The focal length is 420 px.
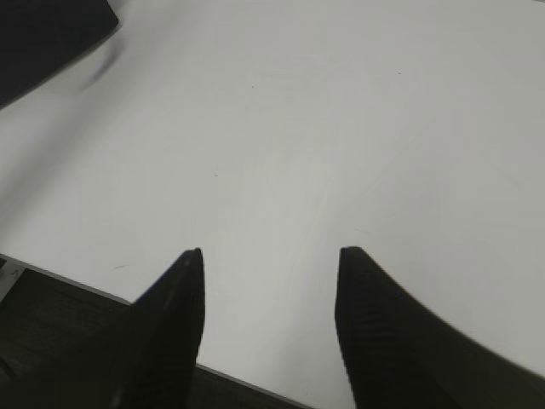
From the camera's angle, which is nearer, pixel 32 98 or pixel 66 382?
pixel 66 382

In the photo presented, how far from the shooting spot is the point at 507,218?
1.300 feet

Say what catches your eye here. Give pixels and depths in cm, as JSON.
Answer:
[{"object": "bag", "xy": [42, 33], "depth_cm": 49.1}]

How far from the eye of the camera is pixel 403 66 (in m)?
0.530

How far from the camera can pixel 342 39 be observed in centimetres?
56.5

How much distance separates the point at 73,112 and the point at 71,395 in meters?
0.488

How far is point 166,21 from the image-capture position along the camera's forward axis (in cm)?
59.1

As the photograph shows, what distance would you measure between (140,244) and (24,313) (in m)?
1.287

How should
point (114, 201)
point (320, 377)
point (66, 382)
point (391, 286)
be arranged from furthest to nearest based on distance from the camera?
point (114, 201), point (320, 377), point (391, 286), point (66, 382)

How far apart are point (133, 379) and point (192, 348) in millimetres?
43

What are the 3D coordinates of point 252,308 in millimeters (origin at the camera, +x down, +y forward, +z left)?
(100, 351, 18)

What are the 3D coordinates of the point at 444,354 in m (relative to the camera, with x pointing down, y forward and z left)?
(0.028, 0.070, -0.028)

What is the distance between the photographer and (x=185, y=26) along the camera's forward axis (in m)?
0.584

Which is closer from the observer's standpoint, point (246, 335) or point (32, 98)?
point (246, 335)

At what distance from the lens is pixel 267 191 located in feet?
1.380

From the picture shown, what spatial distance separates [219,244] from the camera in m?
0.386

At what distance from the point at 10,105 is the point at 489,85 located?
56.7 cm

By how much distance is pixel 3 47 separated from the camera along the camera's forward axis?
0.459 m
